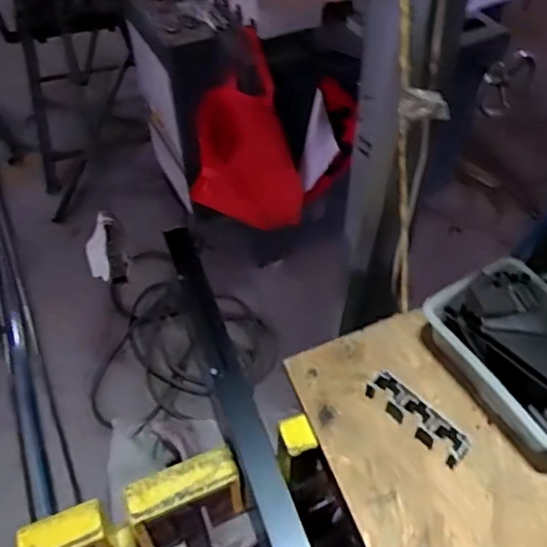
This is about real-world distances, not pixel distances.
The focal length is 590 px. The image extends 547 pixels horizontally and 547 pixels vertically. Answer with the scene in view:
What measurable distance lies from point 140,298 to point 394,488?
1451 millimetres

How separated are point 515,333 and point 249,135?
894 millimetres

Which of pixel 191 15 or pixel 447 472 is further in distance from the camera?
pixel 191 15

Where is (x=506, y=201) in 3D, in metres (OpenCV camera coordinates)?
(0.928, -0.286, 2.259)

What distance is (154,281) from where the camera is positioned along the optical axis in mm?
2023

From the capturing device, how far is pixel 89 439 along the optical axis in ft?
5.706

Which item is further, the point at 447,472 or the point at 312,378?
the point at 312,378

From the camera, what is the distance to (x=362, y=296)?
924 mm

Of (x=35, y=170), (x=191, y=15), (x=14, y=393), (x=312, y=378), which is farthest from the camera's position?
(x=35, y=170)

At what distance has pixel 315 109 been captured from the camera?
4.906ft

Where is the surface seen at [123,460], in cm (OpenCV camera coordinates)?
(-34.2, 42.7, 146.9)

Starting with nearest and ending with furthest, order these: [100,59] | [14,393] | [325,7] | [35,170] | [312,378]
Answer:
[312,378] < [325,7] < [14,393] < [100,59] < [35,170]

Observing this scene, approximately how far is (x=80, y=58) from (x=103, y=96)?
1.043 feet

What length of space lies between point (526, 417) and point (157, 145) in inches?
58.78

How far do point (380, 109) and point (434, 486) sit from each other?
0.452 m

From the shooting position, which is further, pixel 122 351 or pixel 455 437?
pixel 122 351

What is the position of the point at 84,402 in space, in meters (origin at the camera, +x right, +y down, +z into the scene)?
(-0.540, 0.367, 1.828)

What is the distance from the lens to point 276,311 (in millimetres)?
1998

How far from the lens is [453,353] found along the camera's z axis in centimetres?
78.0

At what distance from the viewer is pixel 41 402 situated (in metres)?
1.867

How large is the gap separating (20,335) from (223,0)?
123.7 cm

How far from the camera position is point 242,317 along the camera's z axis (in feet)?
6.563

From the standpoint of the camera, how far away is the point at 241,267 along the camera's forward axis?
6.533 ft
